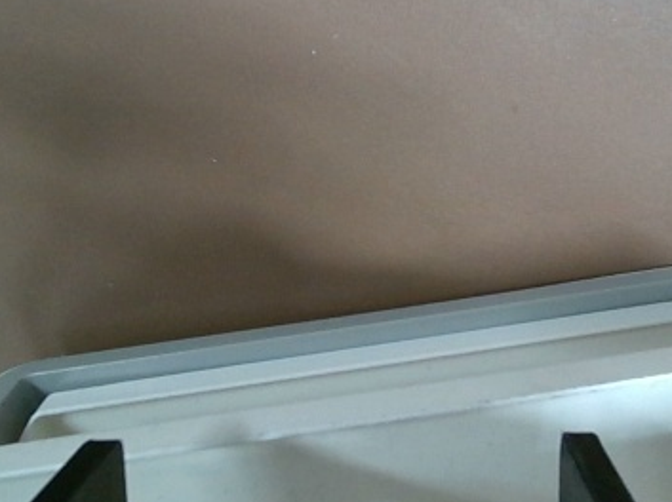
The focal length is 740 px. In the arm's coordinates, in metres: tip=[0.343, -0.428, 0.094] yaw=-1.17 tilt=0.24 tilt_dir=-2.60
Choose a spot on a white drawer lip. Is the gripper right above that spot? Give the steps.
White drawer lip: pixel (408, 461)
Spot straight below the gripper: (348, 446)
Gap right in the picture ~ 0.013 m
Gap up in the picture ~ -0.005 m
Picture right, in the arm's axes = (cos(yaw), sin(yaw)) = (cos(-1.17), sin(-1.17)) = (0.390, -0.921)
Picture up, in the arm's axes = (-sin(yaw), cos(yaw)) = (0.921, 0.390)
Move = gap right * picture right + gap up * picture up = 0.013 * (0.390, -0.921) + (-0.005) * (0.921, 0.390) = (0.000, -0.014) m
Target = tip + move = (0.343, -0.428) + (0.000, -0.014) = (0.343, -0.442) m
Distance to move = sqrt(0.000**2 + (-0.014)**2) = 0.014 m
Lined up (within 0.02 m)? 0.014 < 0.02, so yes
